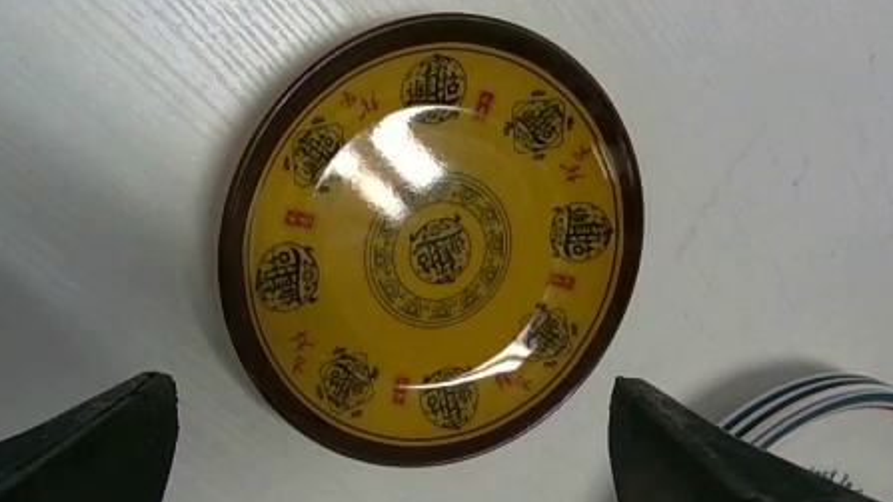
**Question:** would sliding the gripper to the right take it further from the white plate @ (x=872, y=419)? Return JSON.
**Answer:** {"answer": false}

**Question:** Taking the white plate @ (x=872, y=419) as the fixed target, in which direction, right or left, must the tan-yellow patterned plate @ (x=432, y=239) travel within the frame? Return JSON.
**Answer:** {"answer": "right"}

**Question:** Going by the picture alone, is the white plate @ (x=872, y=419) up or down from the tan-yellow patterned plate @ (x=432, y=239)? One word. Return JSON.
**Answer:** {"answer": "down"}

